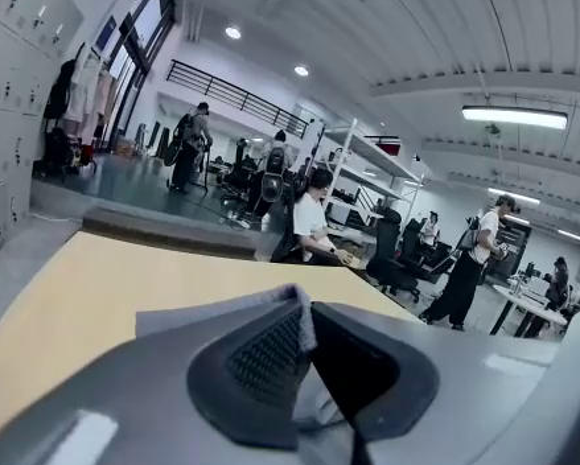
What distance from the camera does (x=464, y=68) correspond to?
1.237 m

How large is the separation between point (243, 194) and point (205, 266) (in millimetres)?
3391

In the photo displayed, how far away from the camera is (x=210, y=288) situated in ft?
1.523

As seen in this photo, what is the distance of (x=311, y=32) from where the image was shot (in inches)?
66.95

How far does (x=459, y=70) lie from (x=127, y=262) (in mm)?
3025

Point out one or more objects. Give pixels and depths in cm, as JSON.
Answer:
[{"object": "seated person", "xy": [308, 222], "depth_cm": 163.4}]

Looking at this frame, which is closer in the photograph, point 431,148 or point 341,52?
point 341,52

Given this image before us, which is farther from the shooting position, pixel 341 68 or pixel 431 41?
pixel 341 68

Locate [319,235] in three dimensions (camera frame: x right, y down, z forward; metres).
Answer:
(0.242, 0.030, 1.662)

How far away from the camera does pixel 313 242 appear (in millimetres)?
1568

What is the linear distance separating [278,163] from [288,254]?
1765 millimetres

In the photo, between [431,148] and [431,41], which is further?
[431,148]

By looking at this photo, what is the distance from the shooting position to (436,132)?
2.891 metres

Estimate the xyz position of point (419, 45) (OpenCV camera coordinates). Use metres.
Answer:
(1.341, -1.918, 1.292)

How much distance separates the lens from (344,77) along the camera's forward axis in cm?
231.8

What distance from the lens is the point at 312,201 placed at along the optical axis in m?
1.700

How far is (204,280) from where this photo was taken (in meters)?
0.482

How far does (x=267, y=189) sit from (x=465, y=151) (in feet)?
12.064
